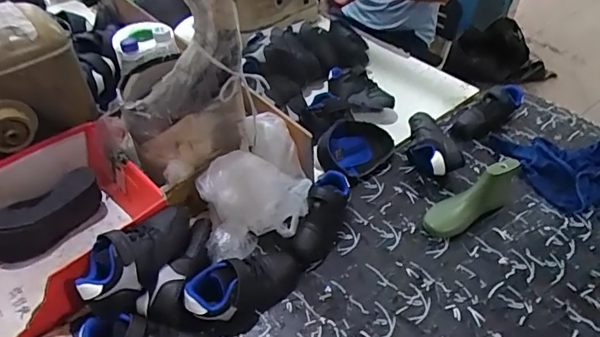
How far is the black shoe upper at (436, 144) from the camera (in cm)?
93.0
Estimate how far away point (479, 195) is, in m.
0.788
